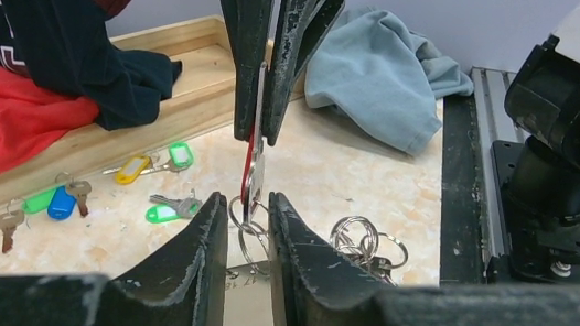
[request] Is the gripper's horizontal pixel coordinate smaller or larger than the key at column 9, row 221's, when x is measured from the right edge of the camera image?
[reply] smaller
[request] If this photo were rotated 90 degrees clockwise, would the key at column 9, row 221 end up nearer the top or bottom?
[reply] top
